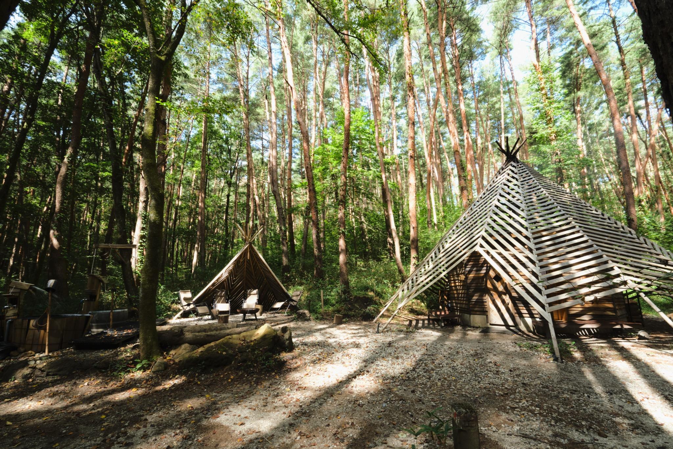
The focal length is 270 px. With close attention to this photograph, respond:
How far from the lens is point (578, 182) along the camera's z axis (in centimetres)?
1505

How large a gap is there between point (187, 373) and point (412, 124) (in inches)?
415

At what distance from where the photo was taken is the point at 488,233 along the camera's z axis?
6973 mm

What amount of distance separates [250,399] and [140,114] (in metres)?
11.6

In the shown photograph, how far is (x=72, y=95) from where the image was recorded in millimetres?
10711

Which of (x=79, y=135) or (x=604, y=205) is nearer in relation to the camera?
(x=79, y=135)

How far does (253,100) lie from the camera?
21109mm

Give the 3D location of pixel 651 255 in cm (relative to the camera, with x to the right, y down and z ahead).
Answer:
(693, 69, 587)

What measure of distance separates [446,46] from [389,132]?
10088 millimetres

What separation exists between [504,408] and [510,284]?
2.90 m

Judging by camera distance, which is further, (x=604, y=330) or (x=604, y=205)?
(x=604, y=205)

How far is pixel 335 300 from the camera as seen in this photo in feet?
34.0

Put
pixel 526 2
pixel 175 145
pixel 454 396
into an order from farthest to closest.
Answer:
pixel 526 2
pixel 175 145
pixel 454 396

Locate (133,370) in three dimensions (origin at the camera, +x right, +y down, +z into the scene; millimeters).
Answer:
(-3456, 2476, 4543)

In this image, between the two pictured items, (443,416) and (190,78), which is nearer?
(443,416)

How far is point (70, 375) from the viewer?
4.41 m

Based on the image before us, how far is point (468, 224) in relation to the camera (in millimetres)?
8164

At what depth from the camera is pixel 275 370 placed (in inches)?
185

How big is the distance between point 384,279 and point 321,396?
888cm

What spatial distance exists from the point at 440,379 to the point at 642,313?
274 inches

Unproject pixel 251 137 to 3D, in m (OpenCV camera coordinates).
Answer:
(-7.83, -8.06, 24.73)

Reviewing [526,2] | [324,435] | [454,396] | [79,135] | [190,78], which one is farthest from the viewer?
[190,78]

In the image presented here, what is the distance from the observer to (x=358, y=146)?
49.2 ft
